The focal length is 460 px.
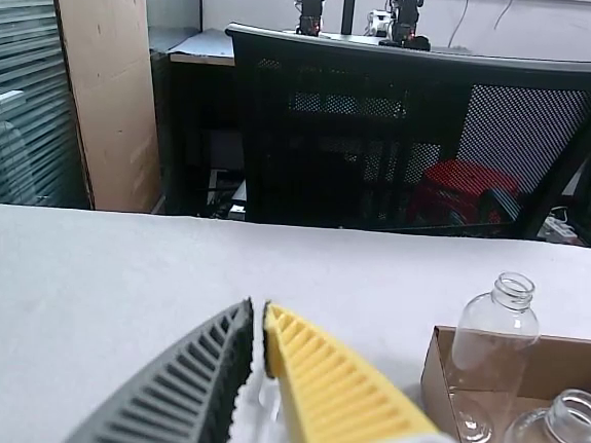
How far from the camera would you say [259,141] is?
0.749 m

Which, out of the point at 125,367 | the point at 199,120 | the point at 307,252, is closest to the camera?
the point at 125,367

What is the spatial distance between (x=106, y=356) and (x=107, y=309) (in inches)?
2.34

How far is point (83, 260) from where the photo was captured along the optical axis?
0.495 metres

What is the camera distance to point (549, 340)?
1.120 ft

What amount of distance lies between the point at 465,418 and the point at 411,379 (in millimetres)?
64

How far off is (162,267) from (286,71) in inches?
14.00

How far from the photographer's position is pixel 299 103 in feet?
2.327

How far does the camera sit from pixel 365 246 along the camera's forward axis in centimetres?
54.6

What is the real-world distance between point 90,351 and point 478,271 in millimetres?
393

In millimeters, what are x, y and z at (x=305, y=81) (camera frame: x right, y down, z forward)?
(15, -209, 688)

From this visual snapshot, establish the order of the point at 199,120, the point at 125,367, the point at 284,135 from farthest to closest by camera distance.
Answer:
1. the point at 199,120
2. the point at 284,135
3. the point at 125,367

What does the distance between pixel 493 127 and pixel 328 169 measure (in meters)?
0.258

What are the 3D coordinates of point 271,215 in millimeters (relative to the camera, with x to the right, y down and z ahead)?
(-42, -11, 826)

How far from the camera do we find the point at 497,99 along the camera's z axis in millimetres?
668

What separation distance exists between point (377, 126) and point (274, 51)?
200mm

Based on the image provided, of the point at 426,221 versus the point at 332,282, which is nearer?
the point at 332,282

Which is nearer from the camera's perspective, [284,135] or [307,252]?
[307,252]

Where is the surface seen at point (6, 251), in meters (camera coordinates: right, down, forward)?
(-0.314, 0.032, 0.503)

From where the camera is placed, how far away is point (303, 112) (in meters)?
0.717

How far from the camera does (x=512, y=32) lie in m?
2.018

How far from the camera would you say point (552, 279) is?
0.506 metres

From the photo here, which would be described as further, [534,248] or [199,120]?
[199,120]
